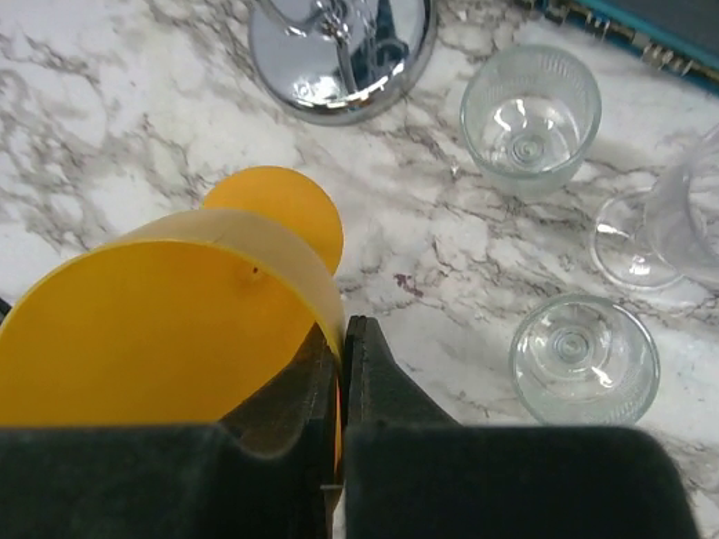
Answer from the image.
**Question:** Tell me the distance from the camera to pixel (624,407).
**Answer:** Roughly 25.8 centimeters

**Question:** More than 98 centimeters between the camera and pixel (271,120)?
**Answer:** No

**Question:** how far is it pixel (599,141) to pixel (65,346)
**Answer:** Roughly 33.6 centimeters

**Question:** What's the depth to pixel (65,346)?
**Answer:** Roughly 14.4 centimeters

**Question:** Find the distance between pixel (599,141) and the camera.
**Answer:** Roughly 35.6 centimeters

